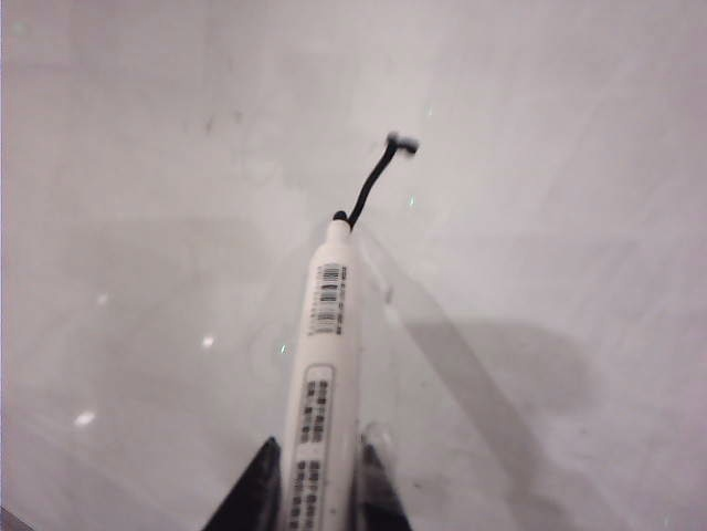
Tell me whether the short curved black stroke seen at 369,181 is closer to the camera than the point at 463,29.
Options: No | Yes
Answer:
No
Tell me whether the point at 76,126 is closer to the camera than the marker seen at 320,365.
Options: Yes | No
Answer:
No
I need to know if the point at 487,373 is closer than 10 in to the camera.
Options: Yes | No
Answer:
Yes
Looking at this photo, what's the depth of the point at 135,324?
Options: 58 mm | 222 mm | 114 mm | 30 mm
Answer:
222 mm
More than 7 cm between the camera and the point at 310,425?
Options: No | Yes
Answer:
Yes
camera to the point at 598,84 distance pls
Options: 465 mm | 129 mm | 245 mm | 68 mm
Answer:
129 mm
